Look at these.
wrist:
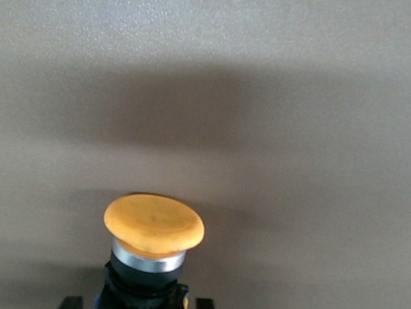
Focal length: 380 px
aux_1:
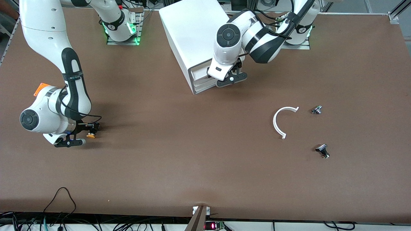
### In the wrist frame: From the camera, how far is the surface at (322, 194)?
Approximately 16.5 cm.

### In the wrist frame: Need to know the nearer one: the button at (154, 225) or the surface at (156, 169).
The button at (154, 225).

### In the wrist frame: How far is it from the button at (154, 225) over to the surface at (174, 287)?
Approximately 3.0 cm.

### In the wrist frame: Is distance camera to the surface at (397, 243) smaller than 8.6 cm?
No.

